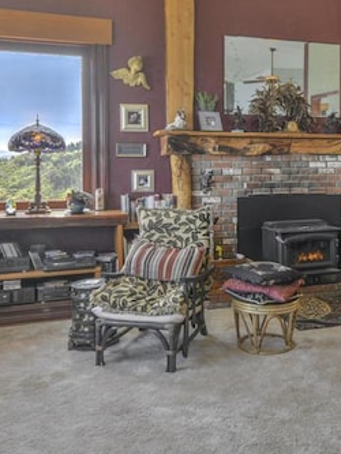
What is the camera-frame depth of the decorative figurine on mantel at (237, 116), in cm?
434.0
